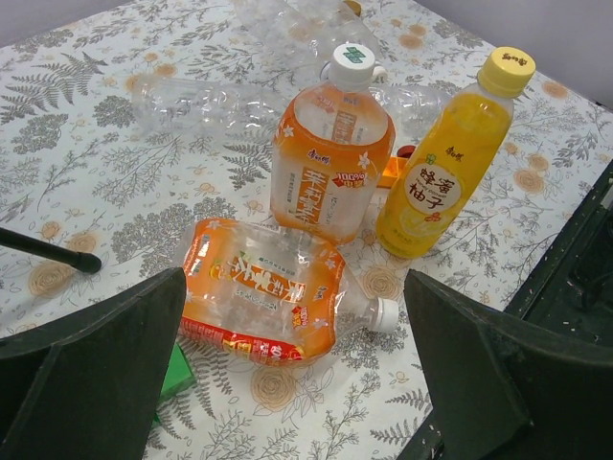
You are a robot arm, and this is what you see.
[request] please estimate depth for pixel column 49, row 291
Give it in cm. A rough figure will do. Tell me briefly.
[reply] That's 35 centimetres.
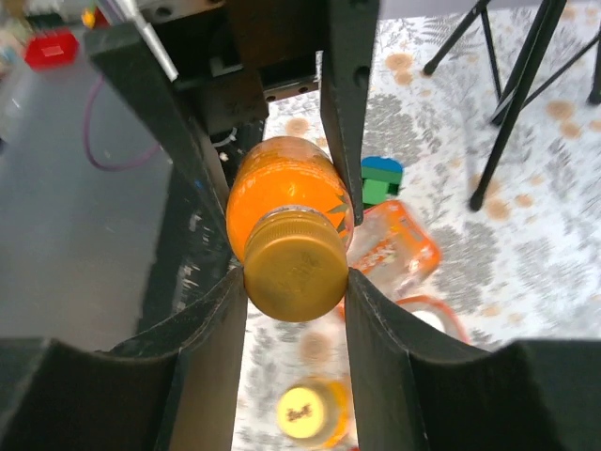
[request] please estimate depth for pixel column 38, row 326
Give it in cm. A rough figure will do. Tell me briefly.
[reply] That's 53 centimetres.
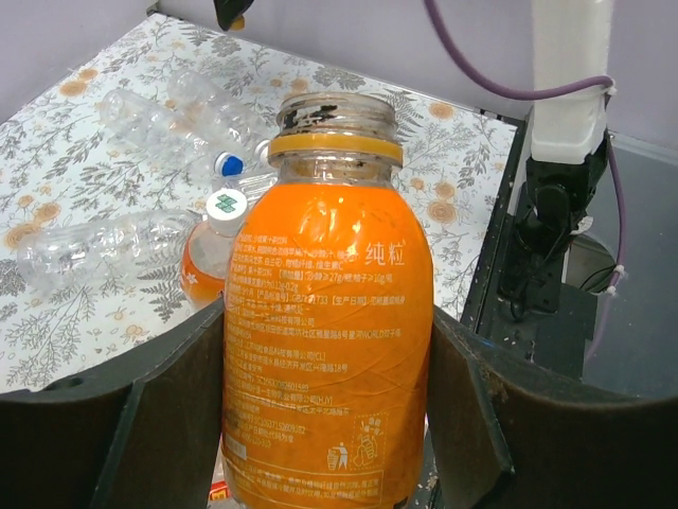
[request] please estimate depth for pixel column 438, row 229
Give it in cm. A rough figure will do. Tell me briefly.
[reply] That's 55 centimetres.
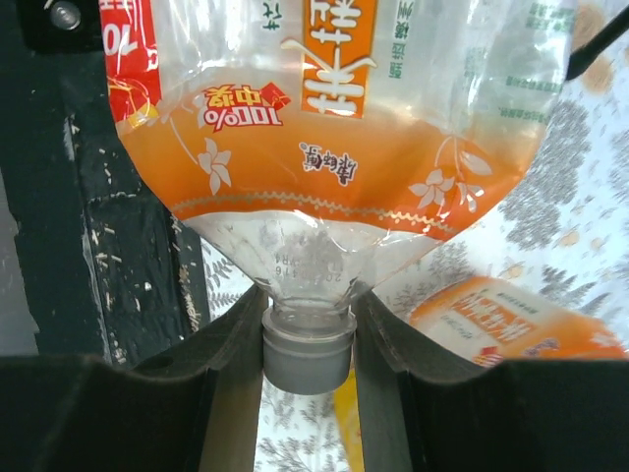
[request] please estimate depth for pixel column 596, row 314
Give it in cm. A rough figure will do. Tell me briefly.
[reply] That's 35 centimetres.
